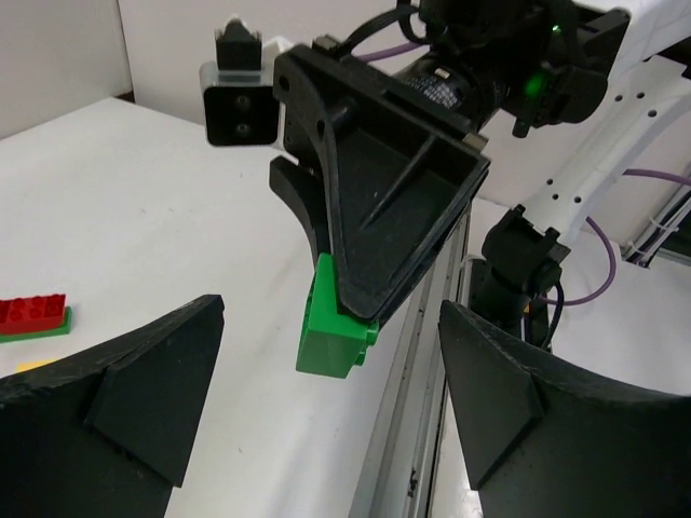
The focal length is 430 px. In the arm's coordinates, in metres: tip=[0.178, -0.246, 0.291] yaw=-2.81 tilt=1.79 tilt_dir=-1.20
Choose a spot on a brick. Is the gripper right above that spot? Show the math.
Brick: pixel (337, 324)
Where the gripper would land: (328, 310)
Offset right in the picture: about 0.002 m
Offset up in the picture: about -0.013 m
Picture right, in the arm's axes = (cos(yaw), sin(yaw)) = (cos(-2.81), sin(-2.81)) = (-0.946, -0.326)
Picture up, in the arm's axes = (-sin(yaw), cos(yaw)) = (0.326, -0.946)
Move = offset right * picture right + offset up * picture up = 0.002 * (-0.946, -0.326) + (-0.013) * (0.326, -0.946) = (-0.006, 0.012) m
New position = tip + move = (0.178, -0.246) + (-0.006, 0.012) = (0.172, -0.234) m
Length of the move = sqrt((-0.006)^2 + 0.012^2) = 0.013 m
Lined up (within 0.02 m)? 0.013 < 0.02, so yes
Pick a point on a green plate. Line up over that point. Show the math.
Green plate: pixel (39, 334)
Where the gripper would land: (328, 310)
Offset right in the picture: about -0.268 m
Offset up in the picture: about 0.180 m (measured parallel to the ground, though from here the point appears below the landing spot)
Picture right, in the arm's axes = (cos(yaw), sin(yaw)) = (cos(-2.81), sin(-2.81)) = (-0.946, -0.326)
Picture up, in the arm's axes = (-sin(yaw), cos(yaw)) = (0.326, -0.946)
Move = offset right * picture right + offset up * picture up = -0.268 * (-0.946, -0.326) + 0.180 * (0.326, -0.946) = (0.312, -0.083) m
New position = tip + move = (0.178, -0.246) + (0.312, -0.083) = (0.490, -0.329) m
Length of the move = sqrt(0.312^2 + (-0.083)^2) = 0.323 m
Lined up to begin with (within 0.02 m)? 0.323 >= 0.02, so no
